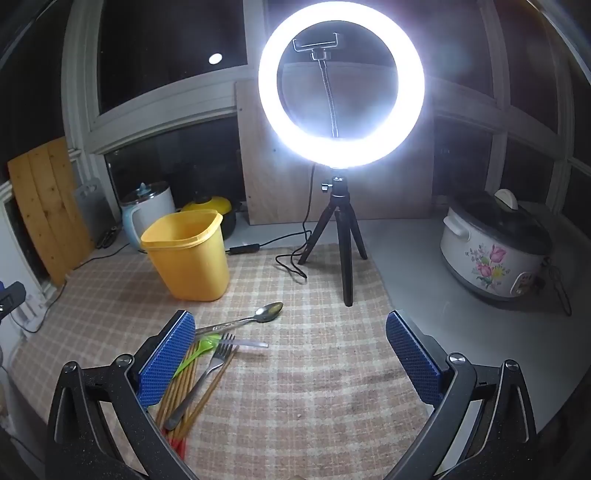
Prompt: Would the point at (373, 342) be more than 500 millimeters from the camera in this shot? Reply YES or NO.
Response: NO

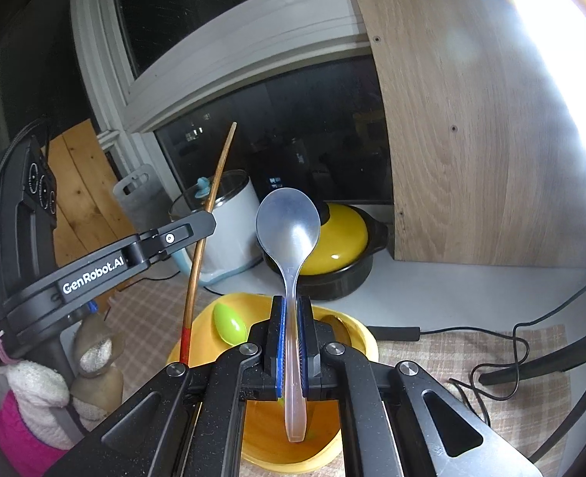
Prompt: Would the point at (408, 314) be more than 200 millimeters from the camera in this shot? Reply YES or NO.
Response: YES

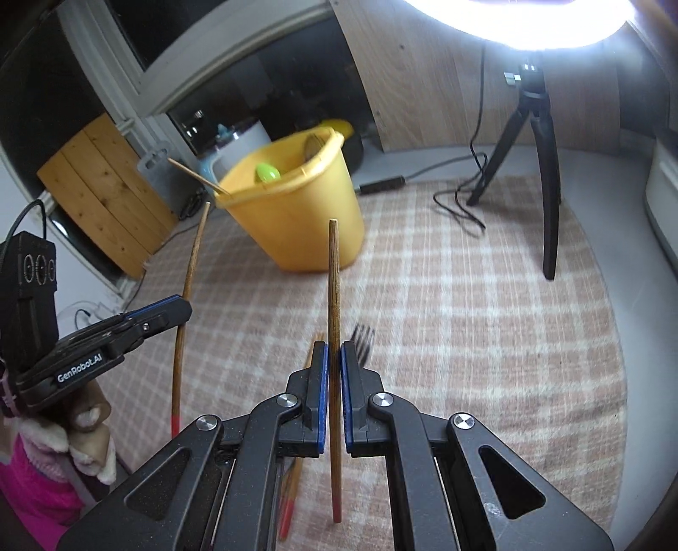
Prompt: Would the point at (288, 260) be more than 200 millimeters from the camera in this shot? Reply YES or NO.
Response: YES

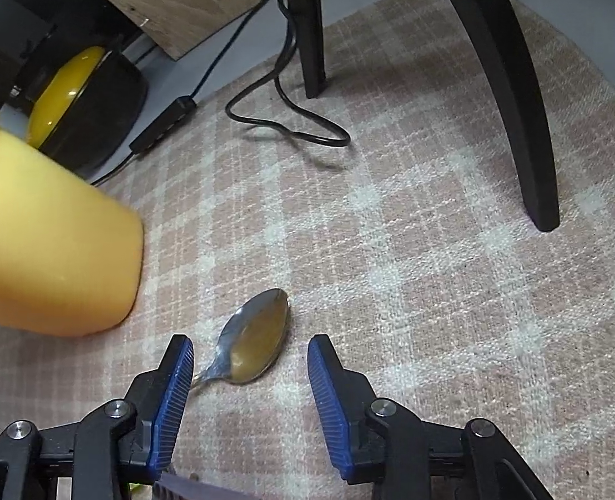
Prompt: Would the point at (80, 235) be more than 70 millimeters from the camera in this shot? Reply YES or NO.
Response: YES

